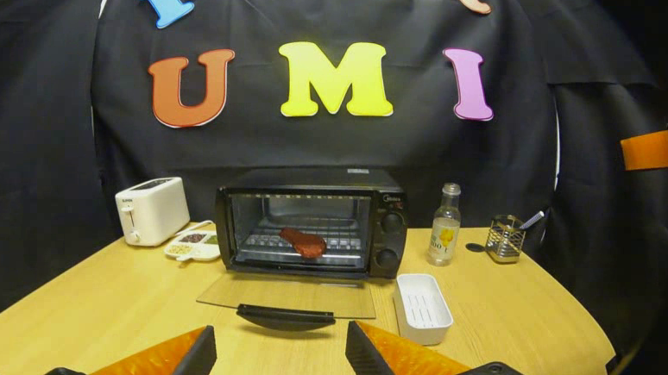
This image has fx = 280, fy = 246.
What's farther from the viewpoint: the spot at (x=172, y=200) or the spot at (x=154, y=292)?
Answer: The spot at (x=172, y=200).
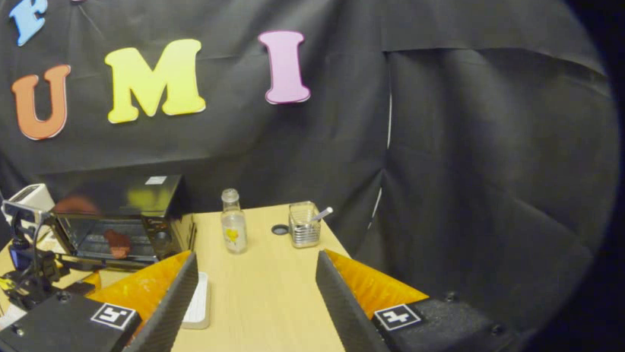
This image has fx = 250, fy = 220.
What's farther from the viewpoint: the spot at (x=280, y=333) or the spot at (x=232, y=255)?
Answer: The spot at (x=232, y=255).
